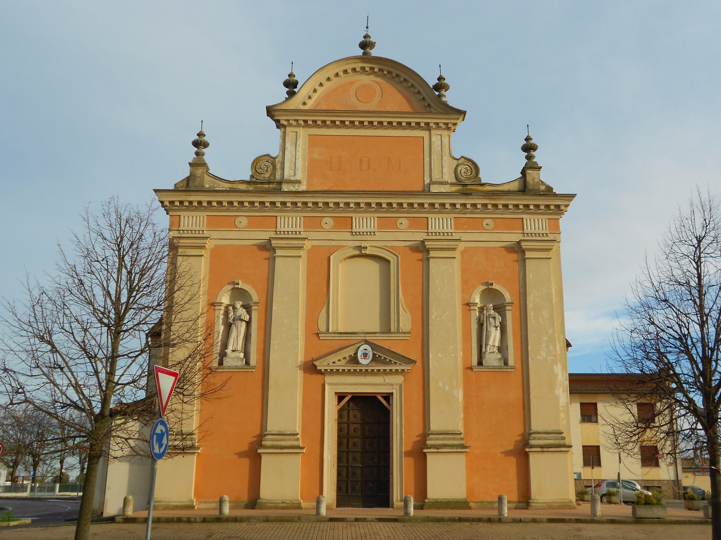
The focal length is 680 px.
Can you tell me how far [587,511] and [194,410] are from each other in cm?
1084

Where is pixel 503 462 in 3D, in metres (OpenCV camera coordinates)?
(3.85, 5.17, 18.16)

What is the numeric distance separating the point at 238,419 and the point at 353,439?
10.5ft

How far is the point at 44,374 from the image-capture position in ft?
43.2

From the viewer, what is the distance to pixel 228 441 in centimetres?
1819

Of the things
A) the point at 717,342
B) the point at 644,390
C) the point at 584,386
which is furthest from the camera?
the point at 584,386

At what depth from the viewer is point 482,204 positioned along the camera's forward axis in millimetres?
19922

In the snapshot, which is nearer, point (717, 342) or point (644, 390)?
point (717, 342)

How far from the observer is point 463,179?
2036 centimetres

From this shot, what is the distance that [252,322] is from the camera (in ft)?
62.6

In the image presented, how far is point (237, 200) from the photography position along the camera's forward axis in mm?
19734

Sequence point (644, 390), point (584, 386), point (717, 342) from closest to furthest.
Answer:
point (717, 342) → point (644, 390) → point (584, 386)

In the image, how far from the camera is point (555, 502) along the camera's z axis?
58.2 ft

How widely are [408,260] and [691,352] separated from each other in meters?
8.08

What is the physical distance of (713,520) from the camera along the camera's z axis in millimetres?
13148

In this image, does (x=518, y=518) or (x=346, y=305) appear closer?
(x=518, y=518)

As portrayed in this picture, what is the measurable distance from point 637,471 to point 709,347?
67.5 feet

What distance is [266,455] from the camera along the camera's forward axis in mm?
17859

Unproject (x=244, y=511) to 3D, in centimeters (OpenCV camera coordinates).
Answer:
(-297, 621, 1731)

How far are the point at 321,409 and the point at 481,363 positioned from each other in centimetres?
466

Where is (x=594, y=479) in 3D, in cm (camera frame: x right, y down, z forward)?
(1108, 994, 3195)

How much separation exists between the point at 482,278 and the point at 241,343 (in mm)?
7152

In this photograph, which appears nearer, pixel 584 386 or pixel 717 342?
pixel 717 342
